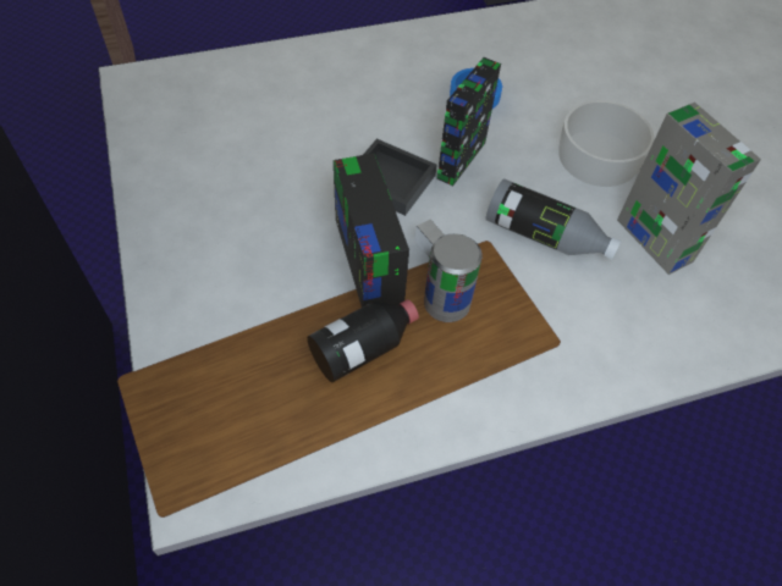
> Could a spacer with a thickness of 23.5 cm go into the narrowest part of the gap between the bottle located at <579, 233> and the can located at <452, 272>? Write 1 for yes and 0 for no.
0
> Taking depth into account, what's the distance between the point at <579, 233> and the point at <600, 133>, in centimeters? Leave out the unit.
29.2
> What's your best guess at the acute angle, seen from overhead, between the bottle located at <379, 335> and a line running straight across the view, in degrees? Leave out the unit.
33
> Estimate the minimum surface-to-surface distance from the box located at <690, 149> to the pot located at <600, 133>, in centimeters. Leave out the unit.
5.2
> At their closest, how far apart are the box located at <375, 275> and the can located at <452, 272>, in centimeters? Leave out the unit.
2.7
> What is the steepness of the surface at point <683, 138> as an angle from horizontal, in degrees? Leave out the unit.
89
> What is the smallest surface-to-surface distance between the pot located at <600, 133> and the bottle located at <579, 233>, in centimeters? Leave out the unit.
10.0
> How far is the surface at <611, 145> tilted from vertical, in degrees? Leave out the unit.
90
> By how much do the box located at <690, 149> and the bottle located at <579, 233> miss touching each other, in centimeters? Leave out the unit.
5.2
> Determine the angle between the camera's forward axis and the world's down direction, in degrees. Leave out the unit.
34
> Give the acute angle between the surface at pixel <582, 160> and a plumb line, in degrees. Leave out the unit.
1
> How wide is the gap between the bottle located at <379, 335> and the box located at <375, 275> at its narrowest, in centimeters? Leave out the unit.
1.0
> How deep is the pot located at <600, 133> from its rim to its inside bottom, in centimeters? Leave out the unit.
5.9
